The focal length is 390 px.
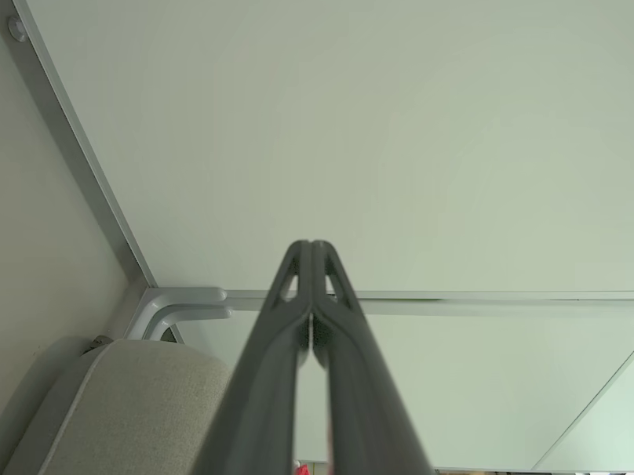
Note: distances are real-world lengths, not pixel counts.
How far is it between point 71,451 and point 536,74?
0.817 meters

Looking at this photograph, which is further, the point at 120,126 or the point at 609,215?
the point at 609,215

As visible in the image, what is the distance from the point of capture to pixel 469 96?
21.83 inches

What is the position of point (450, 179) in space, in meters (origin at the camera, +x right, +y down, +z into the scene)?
(0.224, -0.097, 0.652)

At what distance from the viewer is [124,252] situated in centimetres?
86.8

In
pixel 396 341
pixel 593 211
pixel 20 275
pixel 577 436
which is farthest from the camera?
pixel 577 436

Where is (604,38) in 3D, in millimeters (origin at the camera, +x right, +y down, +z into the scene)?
(372, -259, 492)

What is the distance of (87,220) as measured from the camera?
741mm

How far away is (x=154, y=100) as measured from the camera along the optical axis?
0.578m

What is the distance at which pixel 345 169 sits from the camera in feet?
2.133

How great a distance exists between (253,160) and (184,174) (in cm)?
13.2

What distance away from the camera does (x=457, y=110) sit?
0.570 meters

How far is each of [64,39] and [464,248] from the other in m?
0.753

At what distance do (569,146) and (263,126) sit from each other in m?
0.475

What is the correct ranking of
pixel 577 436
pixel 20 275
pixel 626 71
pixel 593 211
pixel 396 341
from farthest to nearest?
pixel 577 436, pixel 396 341, pixel 593 211, pixel 20 275, pixel 626 71

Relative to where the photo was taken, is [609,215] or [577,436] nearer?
[609,215]

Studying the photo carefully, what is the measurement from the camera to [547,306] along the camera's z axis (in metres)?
0.847

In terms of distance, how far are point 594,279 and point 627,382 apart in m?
0.467

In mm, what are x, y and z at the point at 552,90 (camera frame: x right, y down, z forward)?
(331, -207, 542)

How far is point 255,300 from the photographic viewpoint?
0.899 m

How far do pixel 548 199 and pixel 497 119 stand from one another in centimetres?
19.1

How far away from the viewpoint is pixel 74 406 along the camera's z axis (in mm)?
542

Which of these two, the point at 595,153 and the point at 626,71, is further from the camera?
the point at 595,153
